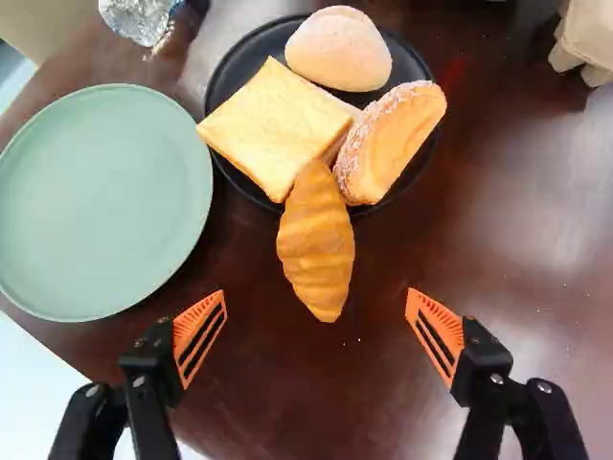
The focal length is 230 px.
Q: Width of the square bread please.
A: 11.6cm.
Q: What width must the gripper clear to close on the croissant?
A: 6.6cm.
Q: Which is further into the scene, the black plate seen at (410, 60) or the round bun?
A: The black plate.
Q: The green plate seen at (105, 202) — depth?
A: 24.4cm.
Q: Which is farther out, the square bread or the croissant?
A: The square bread.
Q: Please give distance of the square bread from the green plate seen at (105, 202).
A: 19.8cm.
